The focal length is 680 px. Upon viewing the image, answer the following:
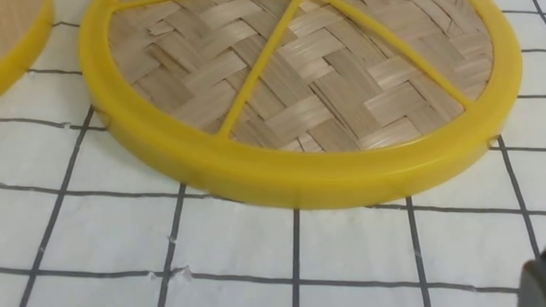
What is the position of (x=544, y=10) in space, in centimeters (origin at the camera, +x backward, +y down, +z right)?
(-40.3, -8.5, 16.2)

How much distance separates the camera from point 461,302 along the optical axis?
25.3cm

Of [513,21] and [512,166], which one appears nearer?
[512,166]

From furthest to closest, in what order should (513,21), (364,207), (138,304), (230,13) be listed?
1. (513,21)
2. (230,13)
3. (364,207)
4. (138,304)

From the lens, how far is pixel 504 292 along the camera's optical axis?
25.6cm

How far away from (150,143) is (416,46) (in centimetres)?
13.4

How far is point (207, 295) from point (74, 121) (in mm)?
116

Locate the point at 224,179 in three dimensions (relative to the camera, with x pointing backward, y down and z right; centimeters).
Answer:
(-28.0, 1.0, -2.0)

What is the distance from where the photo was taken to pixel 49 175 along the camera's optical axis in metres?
0.294

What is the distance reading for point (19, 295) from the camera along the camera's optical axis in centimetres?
25.0

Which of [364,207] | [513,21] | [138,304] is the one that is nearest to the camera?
[138,304]

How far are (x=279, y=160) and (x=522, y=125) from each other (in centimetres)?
12.8

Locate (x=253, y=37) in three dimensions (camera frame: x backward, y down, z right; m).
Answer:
(-0.316, -0.054, -0.009)

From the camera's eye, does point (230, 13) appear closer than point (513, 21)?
Yes

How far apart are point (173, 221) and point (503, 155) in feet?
0.499

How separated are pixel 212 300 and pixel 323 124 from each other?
88mm

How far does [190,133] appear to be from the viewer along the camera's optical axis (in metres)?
0.287

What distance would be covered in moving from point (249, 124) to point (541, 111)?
150mm

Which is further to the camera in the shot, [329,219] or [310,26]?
[310,26]

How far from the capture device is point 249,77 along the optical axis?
30.0 centimetres

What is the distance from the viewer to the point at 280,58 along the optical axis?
307 mm

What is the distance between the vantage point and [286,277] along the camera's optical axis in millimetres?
258

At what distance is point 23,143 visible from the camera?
30.7 cm
